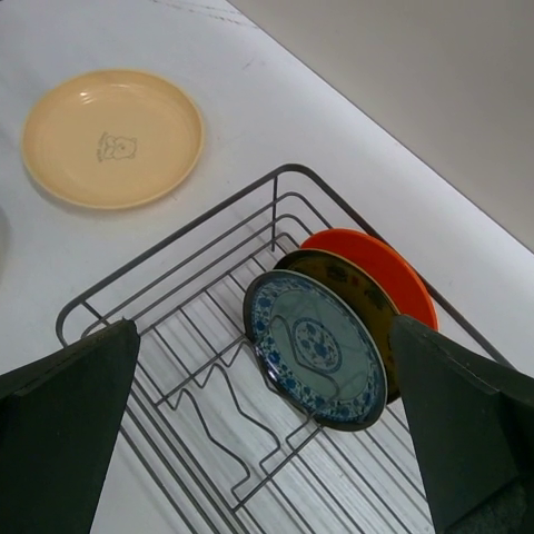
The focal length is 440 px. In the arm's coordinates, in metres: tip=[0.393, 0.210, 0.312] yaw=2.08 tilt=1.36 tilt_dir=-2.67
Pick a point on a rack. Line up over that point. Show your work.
Rack: pixel (234, 461)
Where the gripper would land: (232, 435)
Gap right in the image ~ 0.003 m
Gap up in the image ~ -0.022 m
Image right, in the arm's axes = (cos(yaw), sin(yaw)) = (cos(2.08), sin(2.08)) = (-0.487, 0.873)
Image up, in the arm's axes = (-sin(yaw), cos(yaw)) = (-0.873, -0.487)
Move = gap right * image right + gap up * image up = 0.003 * (-0.487, 0.873) + (-0.022) * (-0.873, -0.487) = (0.018, 0.013) m
Target = tip + move = (0.393, 0.210) + (0.018, 0.013) = (0.411, 0.223) m
Length of the move = sqrt(0.018**2 + 0.013**2) = 0.022 m
Already lined up (within 0.02 m)? 0.022 >= 0.02, so no
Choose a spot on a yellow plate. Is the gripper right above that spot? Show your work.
Yellow plate: pixel (112, 138)
Where the gripper would land: (232, 435)
Gap right in the image ~ -0.154 m
Gap up in the image ~ 0.325 m
Image right, in the arm's axes = (cos(yaw), sin(yaw)) = (cos(2.08), sin(2.08)) = (-0.487, 0.873)
Image up, in the arm's axes = (-sin(yaw), cos(yaw)) = (-0.873, -0.487)
Move = gap right * image right + gap up * image up = -0.154 * (-0.487, 0.873) + 0.325 * (-0.873, -0.487) = (-0.209, -0.293) m
Target = tip + move = (0.393, 0.210) + (-0.209, -0.293) = (0.184, -0.083) m
Length of the move = sqrt((-0.209)**2 + (-0.293)**2) = 0.360 m
Lined up (within 0.02 m)? 0.360 >= 0.02, so no
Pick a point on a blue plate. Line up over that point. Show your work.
Blue plate: pixel (317, 353)
Where the gripper would land: (232, 435)
Gap right in the image ~ 0.067 m
Gap up in the image ~ 0.058 m
Image right, in the arm's axes = (cos(yaw), sin(yaw)) = (cos(2.08), sin(2.08)) = (-0.487, 0.873)
Image up, in the arm's axes = (-sin(yaw), cos(yaw)) = (-0.873, -0.487)
Move = gap right * image right + gap up * image up = 0.067 * (-0.487, 0.873) + 0.058 * (-0.873, -0.487) = (-0.083, 0.030) m
Target = tip + move = (0.393, 0.210) + (-0.083, 0.030) = (0.310, 0.240) m
Length of the move = sqrt((-0.083)**2 + 0.030**2) = 0.088 m
Already lined up (within 0.02 m)? 0.088 >= 0.02, so no
